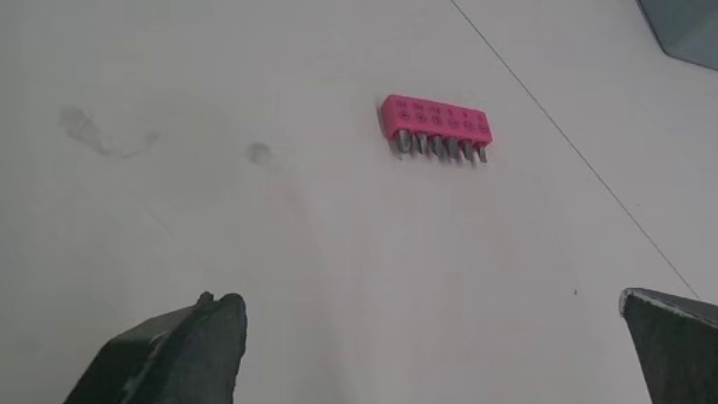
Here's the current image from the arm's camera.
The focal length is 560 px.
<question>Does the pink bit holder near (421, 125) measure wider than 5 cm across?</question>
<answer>No.</answer>
